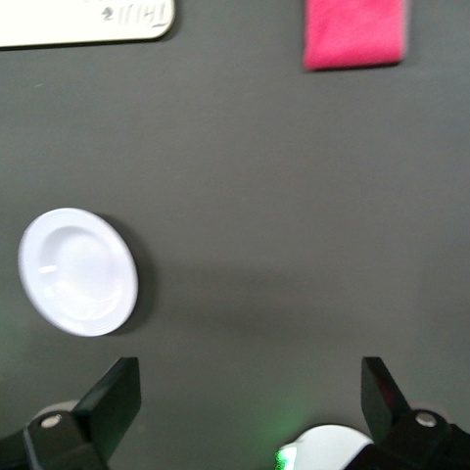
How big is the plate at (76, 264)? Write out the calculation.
Physical size ≈ 21.8 cm
Opposite edges: (48, 213), (107, 332)
Size in the image = √((107 − 48)² + (332 − 213)²) = 133 px
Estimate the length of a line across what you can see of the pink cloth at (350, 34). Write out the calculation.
Physical size ≈ 11.8 cm
Opposite edges: (305, 34), (405, 34)
Size in the image = 405 − 305 = 100 px
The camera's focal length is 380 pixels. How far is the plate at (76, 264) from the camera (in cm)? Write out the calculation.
Depth = focal length × physical size / size in the image = 380 × 21.8 / 133 = 62.3 cm
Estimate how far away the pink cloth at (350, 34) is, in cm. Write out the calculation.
Depth = focal length × physical size / size in the image = 380 × 11.8 / 100 = 44.8 cm
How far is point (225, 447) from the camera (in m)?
0.67
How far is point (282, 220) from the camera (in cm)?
55.0
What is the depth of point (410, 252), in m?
0.52
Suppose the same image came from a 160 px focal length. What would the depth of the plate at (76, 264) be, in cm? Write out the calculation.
Depth = focal length × physical size / size in the image = 160 × 21.8 / 133 = 26.2 cm
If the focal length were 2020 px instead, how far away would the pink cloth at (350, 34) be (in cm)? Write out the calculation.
Depth = focal length × physical size / size in the image = 2020 × 11.8 / 100 = 238.4 cm
